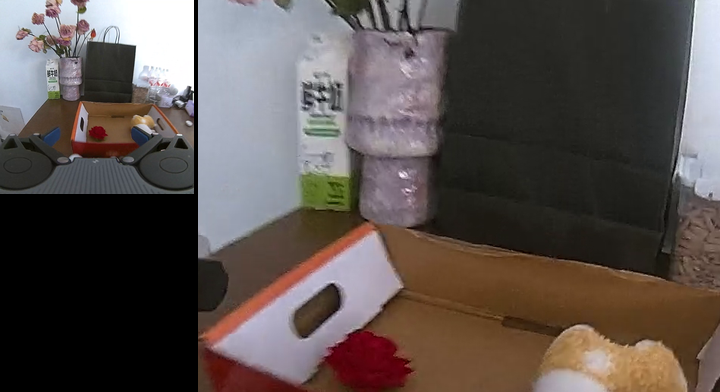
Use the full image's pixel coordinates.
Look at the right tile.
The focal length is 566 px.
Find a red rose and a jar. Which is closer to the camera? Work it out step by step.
Red rose: pixel (368, 364), depth ~ 39.3 cm
Jar: pixel (715, 248), depth ~ 56.9 cm
Comparison: 39.3 < 56.9
Answer: red rose
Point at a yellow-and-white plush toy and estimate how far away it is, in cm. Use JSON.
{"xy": [608, 387], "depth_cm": 35.9}
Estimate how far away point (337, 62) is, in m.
0.652
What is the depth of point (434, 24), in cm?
66.5
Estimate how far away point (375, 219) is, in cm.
69.0
